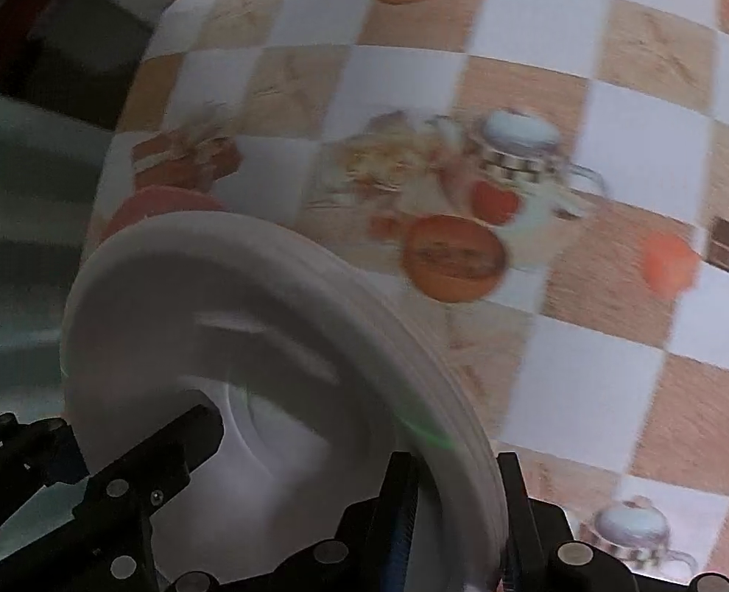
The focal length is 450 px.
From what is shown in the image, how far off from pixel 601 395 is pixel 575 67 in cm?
14.3

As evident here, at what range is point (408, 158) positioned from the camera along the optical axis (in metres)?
0.191

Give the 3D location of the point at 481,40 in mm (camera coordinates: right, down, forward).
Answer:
(48, -119, 181)

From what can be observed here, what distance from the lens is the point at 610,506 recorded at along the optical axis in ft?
0.509

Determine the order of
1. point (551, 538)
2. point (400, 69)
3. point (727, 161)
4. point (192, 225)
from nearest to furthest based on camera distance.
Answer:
point (551, 538) → point (192, 225) → point (727, 161) → point (400, 69)

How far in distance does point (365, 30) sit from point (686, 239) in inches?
6.97

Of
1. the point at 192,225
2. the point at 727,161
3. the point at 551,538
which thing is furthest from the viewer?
the point at 727,161

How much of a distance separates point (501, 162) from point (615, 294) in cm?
7.1

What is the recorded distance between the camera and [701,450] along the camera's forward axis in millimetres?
142

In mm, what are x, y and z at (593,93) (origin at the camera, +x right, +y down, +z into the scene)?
(93, -90, 164)

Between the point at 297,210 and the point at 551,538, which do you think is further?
the point at 297,210

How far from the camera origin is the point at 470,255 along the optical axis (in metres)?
0.180

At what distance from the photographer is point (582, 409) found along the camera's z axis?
0.162m

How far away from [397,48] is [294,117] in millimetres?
59

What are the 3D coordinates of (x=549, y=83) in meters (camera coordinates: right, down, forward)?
(0.075, -0.095, 0.170)

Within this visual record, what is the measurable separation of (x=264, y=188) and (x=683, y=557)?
26.2cm

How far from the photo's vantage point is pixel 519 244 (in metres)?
0.174

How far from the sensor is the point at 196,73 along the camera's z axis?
237 mm

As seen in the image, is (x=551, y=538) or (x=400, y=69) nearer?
(x=551, y=538)

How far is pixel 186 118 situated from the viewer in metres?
0.237

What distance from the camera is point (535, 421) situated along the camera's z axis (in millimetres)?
169

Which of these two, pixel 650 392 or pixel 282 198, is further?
pixel 282 198

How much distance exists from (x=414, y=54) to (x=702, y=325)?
0.571 ft
